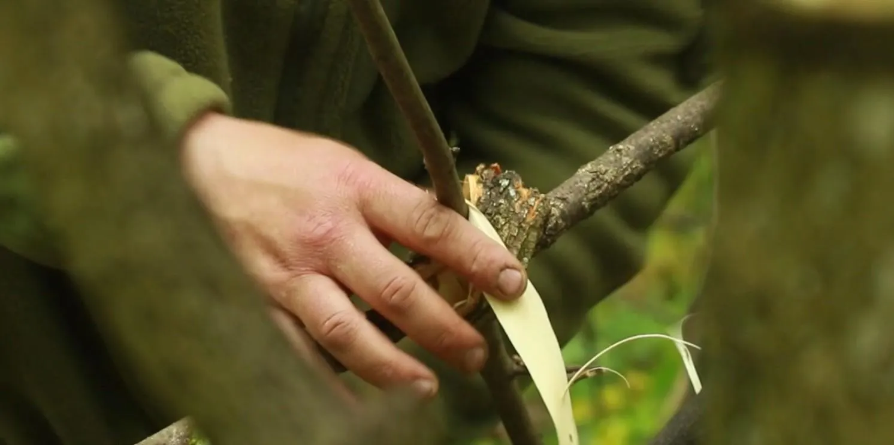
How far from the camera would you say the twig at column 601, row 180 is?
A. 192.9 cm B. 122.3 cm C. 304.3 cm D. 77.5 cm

D

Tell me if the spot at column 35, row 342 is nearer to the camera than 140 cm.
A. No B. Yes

B

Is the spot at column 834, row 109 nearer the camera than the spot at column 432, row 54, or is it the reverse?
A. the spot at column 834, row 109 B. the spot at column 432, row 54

A

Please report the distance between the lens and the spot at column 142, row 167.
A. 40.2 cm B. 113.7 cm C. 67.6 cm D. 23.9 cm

A

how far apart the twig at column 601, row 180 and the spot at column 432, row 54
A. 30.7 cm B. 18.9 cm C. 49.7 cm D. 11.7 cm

A

